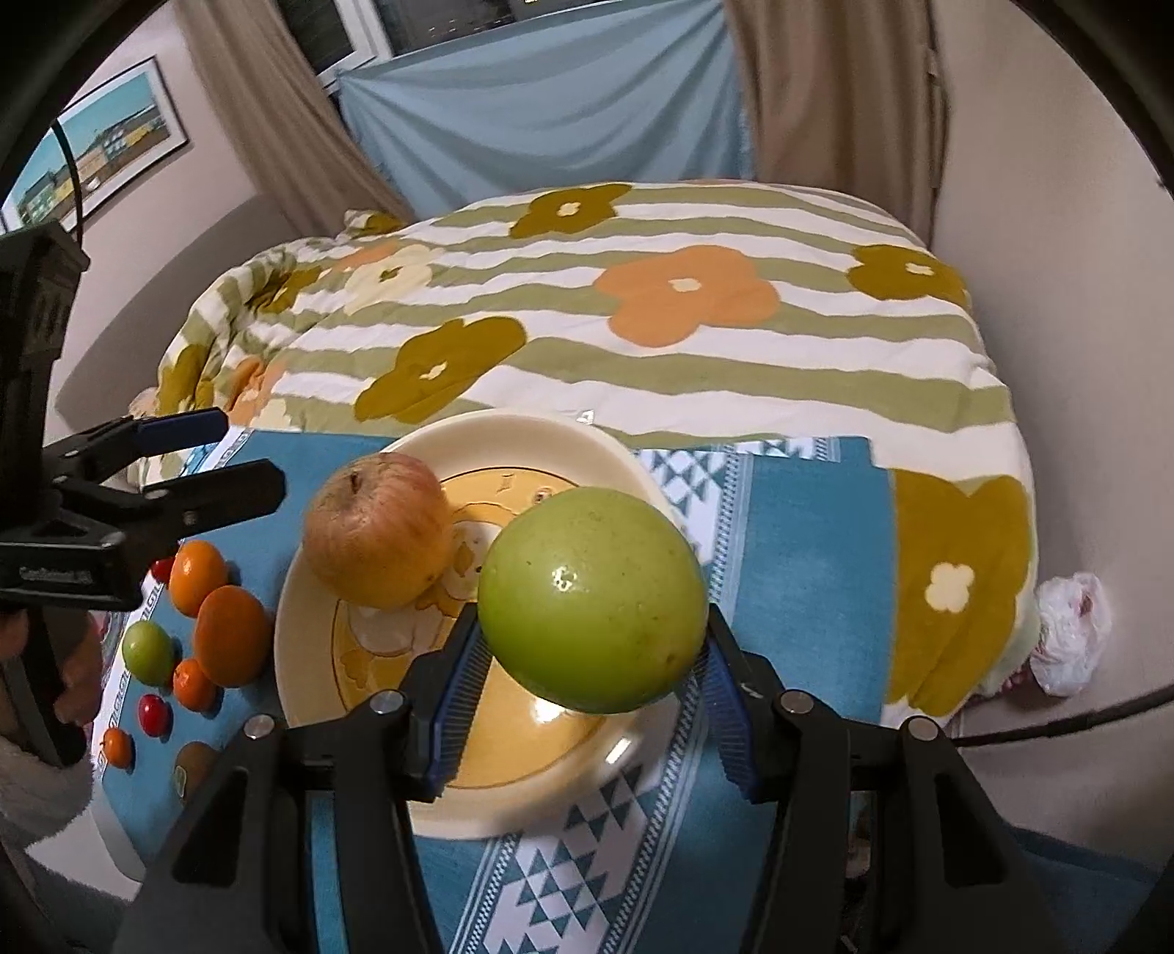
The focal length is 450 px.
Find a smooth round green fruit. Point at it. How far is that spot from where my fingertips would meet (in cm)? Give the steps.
Where the fingertips would meet: pixel (592, 625), depth ≈ 12.9 cm
Smooth round green fruit: pixel (593, 607), depth ≈ 8.6 cm
Ahead = object depth - fingertip depth = 8.6 - 12.9 = -4.3 cm
Right of the fingertips ≈ 0.0 cm
Down from the fingertips ≈ -1.6 cm
Distance = √(ahead² + right² + down²) = √((-4.3)² + 0.0² + (-1.6)²) = 4.6 cm
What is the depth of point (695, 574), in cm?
9.8
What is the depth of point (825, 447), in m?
0.213
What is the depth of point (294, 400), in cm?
74.9
